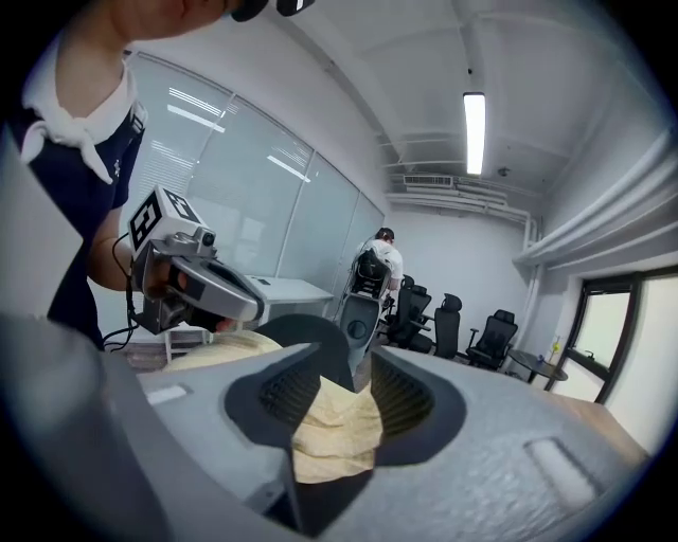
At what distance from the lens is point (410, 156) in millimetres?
2768

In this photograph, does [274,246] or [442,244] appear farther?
[442,244]

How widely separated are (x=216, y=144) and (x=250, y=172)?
17.39 inches

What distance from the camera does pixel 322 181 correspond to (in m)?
2.131

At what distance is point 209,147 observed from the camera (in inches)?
40.50

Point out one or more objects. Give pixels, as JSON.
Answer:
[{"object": "glass partition", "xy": [249, 213]}]

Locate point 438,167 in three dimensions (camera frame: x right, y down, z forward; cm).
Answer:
(204.6, -206.0, 274.4)

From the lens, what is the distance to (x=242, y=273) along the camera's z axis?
64.38 inches

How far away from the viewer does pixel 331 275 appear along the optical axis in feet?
9.125

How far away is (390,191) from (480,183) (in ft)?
6.485

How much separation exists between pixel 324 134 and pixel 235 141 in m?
1.250

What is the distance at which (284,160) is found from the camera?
5.364 ft

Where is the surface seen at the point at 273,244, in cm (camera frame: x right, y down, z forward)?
(-80.0, -26.9, 185.1)

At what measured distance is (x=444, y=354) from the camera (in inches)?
52.35

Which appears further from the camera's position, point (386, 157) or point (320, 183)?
point (386, 157)

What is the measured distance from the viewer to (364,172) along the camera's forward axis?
2.740 metres

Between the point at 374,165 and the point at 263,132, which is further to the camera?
the point at 374,165

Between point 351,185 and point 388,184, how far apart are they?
4.506 ft
